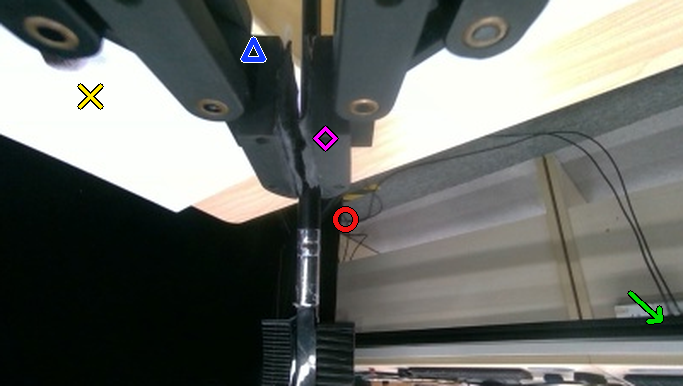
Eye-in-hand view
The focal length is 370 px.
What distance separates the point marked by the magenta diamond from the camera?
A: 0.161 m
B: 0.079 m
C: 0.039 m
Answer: B
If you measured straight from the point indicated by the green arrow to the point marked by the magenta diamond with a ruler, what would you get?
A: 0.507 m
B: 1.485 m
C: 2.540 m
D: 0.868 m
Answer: D
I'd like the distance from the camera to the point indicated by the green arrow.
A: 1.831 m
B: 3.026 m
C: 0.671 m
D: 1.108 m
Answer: C
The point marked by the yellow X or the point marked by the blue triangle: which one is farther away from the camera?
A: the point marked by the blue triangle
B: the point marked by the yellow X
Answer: B
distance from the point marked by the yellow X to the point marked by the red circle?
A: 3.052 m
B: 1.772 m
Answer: B
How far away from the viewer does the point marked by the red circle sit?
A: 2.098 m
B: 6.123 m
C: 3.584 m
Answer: A
